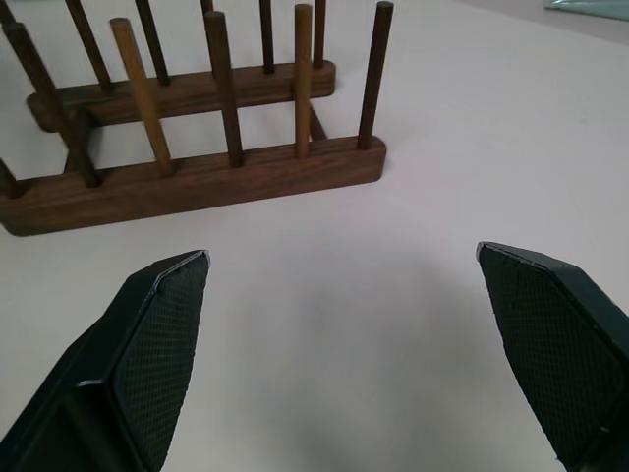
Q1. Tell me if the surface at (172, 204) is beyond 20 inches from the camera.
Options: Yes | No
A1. No

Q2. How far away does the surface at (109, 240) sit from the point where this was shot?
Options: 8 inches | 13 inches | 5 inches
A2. 8 inches

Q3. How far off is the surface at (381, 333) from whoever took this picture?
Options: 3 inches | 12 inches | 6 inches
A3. 6 inches

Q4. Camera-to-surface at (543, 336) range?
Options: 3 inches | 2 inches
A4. 3 inches

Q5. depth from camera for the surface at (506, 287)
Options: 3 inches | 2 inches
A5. 3 inches

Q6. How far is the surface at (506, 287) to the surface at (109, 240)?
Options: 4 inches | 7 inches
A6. 7 inches

